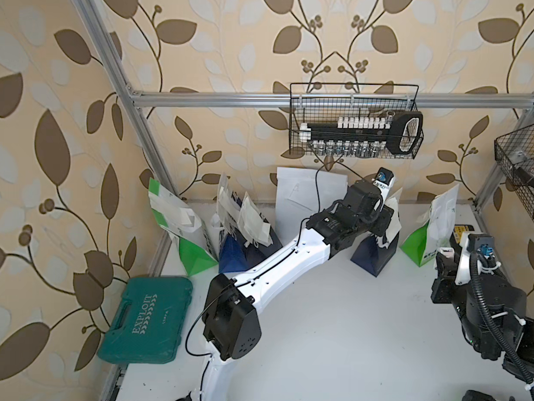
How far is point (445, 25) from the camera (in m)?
0.80
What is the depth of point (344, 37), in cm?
82.1
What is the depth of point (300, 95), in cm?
92.4
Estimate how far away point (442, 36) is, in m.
0.82
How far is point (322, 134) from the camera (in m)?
0.86
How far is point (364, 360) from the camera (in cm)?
91.0
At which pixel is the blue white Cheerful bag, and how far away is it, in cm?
(228, 201), 94.7 cm
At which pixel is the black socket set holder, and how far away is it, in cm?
(398, 131), 84.8 cm
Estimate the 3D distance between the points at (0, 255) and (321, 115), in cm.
81.7
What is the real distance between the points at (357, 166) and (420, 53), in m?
0.40
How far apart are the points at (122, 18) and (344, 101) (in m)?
0.61
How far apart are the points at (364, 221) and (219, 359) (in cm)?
37.9
